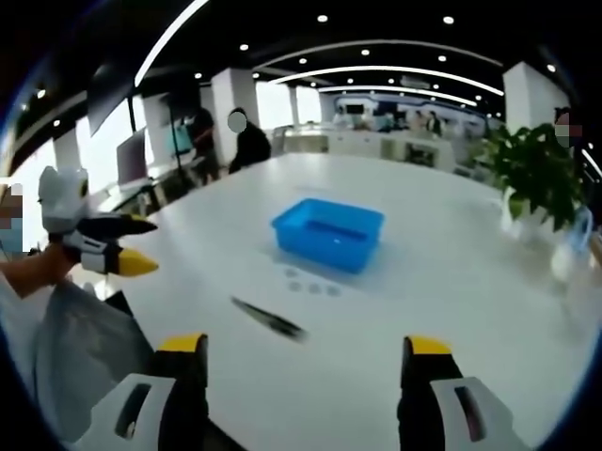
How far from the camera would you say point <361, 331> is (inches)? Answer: about 8.5 inches
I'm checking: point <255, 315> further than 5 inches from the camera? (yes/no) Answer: yes
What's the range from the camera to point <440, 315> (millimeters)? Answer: about 212 millimeters
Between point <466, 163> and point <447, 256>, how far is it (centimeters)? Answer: about 215.1 centimeters
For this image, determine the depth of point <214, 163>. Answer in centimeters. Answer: about 239.7 centimeters
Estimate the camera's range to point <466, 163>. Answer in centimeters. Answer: about 154.4 centimeters
